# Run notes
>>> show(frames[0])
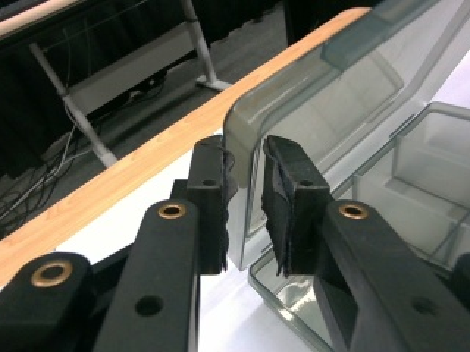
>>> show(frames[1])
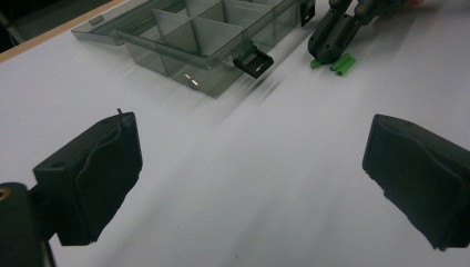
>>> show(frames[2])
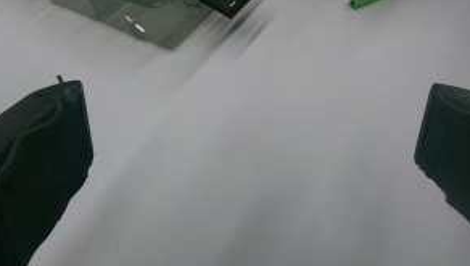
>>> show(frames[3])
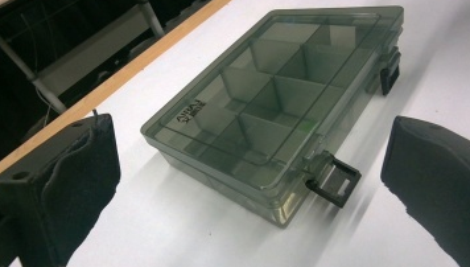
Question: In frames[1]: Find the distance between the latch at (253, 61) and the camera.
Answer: 21 cm

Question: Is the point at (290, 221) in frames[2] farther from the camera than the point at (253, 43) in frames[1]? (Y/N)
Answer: N

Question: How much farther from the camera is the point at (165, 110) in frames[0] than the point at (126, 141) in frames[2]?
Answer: 168 cm

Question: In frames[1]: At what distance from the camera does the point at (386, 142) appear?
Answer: 8 cm

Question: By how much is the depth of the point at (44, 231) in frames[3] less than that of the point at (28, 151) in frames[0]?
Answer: 167 cm

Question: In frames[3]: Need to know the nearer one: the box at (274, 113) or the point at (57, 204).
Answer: the point at (57, 204)

